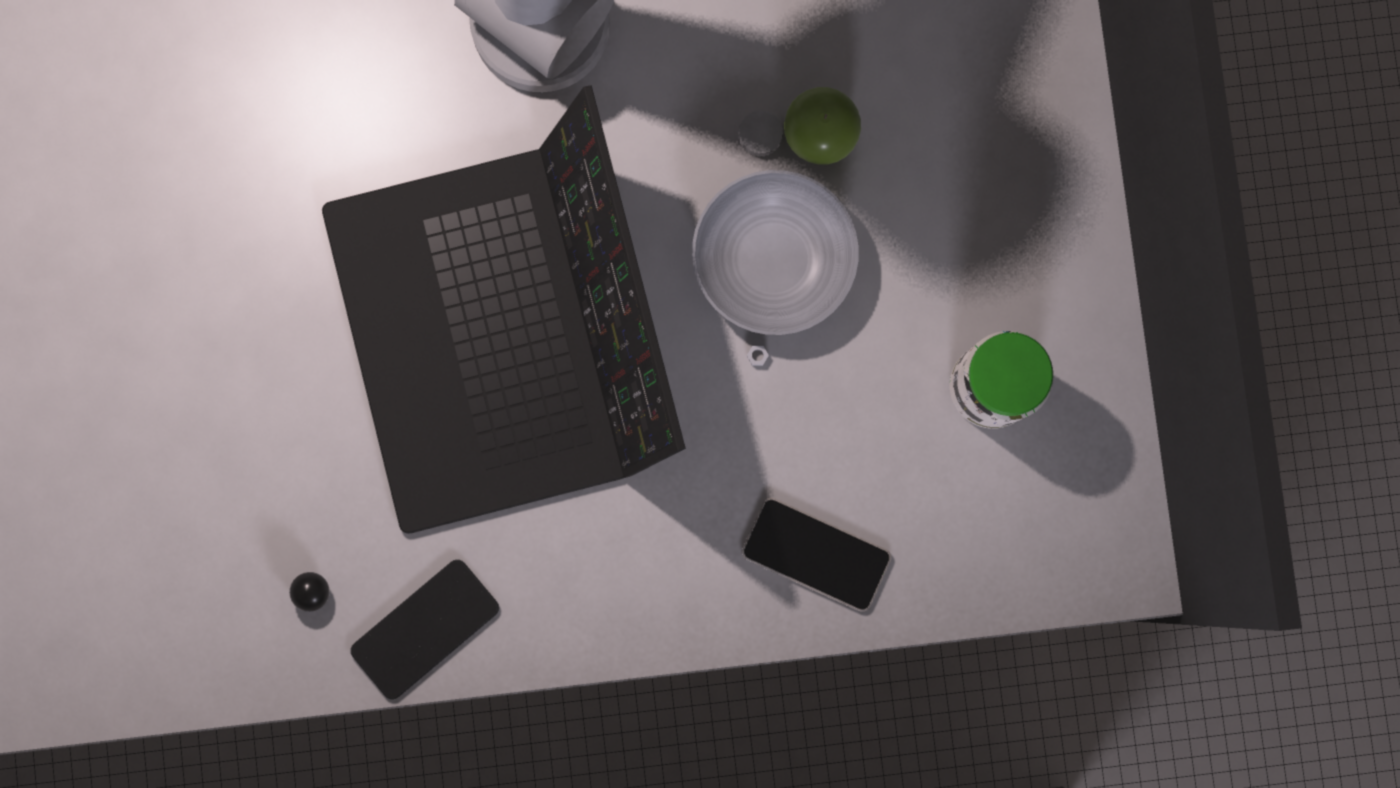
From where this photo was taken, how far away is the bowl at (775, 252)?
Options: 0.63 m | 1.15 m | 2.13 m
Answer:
2.13 m
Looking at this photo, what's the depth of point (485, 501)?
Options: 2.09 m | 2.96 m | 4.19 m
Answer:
2.09 m
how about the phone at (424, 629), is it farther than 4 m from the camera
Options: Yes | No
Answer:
No
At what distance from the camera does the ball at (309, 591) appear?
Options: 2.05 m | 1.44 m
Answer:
2.05 m
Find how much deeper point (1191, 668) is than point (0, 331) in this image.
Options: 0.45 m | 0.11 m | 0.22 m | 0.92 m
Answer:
0.92 m
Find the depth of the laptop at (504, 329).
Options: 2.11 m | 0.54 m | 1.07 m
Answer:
2.11 m
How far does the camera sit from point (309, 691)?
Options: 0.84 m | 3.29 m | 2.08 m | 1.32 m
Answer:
2.08 m
